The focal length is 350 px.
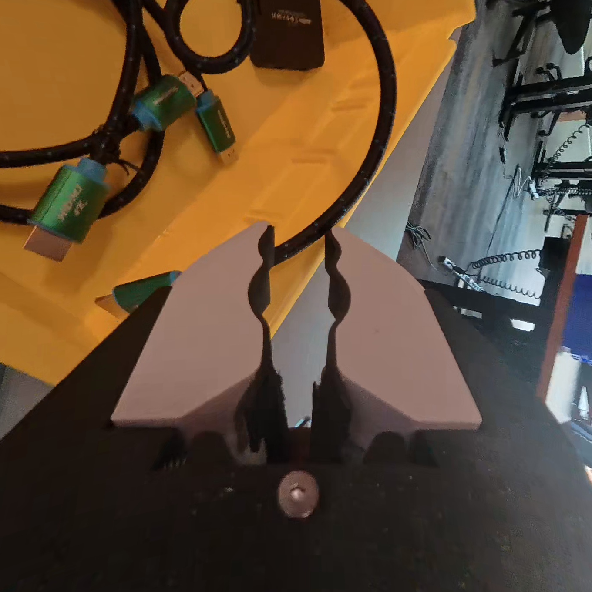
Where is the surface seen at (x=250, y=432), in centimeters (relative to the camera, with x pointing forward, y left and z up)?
(25.8, 3.1, -9.1)

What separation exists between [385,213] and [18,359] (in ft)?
1.047

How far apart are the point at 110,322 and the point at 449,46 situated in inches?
9.83

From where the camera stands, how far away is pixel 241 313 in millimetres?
88

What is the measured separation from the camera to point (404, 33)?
8.65 inches

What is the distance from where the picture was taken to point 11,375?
167mm

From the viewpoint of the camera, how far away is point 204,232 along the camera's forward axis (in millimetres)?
187

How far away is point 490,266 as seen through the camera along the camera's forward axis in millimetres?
2958

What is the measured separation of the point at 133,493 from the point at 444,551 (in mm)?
43

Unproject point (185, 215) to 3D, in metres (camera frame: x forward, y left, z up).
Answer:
(0.202, 0.064, 0.049)

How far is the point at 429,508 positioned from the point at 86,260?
178 mm

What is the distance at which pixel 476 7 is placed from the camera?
1858mm

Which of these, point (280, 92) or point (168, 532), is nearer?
point (168, 532)

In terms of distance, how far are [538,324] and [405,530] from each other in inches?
58.78

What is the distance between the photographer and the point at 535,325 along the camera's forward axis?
128.1cm

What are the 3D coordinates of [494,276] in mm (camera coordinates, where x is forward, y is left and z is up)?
(3049, -1755, 200)

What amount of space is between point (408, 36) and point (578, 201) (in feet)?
16.499

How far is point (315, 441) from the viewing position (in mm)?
281

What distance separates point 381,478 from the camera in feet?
0.182
